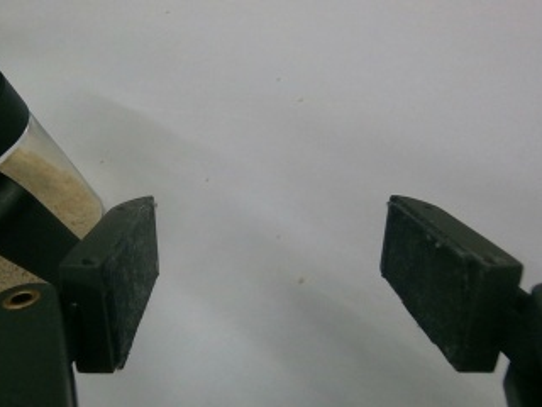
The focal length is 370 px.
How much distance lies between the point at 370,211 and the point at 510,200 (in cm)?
5.9

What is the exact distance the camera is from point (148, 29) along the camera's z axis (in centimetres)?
26.6

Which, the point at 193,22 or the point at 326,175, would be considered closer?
the point at 326,175

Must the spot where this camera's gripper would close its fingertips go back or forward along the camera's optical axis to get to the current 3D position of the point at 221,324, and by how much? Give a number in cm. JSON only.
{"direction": "forward", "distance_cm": 3.3}

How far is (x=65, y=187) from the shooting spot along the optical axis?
0.469 feet

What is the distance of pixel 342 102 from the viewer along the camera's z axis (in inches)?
8.19

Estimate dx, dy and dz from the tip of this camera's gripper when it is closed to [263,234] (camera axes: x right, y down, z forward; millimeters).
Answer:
(-3, 8, 54)

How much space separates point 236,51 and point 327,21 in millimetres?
65

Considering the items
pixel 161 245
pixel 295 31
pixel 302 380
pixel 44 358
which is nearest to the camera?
pixel 44 358

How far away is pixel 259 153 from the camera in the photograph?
193 millimetres

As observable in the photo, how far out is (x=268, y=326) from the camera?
14.5 centimetres

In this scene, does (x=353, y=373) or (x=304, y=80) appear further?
(x=304, y=80)

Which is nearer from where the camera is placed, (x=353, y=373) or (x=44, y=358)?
(x=44, y=358)

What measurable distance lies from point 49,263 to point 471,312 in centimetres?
10.3

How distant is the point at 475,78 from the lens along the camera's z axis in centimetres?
20.9

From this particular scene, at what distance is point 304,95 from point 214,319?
134 mm

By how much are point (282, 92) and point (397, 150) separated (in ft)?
0.242

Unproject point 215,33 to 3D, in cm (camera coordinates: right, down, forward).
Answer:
(-3.9, -11.9, 25.5)

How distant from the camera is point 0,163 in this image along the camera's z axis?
113 millimetres

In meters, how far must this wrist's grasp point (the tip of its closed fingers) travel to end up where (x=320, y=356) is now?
0.059

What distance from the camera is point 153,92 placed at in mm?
226

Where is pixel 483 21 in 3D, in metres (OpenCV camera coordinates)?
(0.130, -0.112, 0.235)

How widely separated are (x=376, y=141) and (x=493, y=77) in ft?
0.257

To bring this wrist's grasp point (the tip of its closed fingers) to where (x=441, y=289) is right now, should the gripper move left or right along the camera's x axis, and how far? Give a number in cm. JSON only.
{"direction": "right", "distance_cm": 3.5}

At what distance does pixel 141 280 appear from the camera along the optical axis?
0.086m

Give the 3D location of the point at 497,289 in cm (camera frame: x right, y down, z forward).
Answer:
(4.0, 1.5, 6.9)

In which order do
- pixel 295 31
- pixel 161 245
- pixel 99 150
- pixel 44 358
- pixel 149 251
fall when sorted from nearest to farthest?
pixel 44 358, pixel 149 251, pixel 161 245, pixel 99 150, pixel 295 31
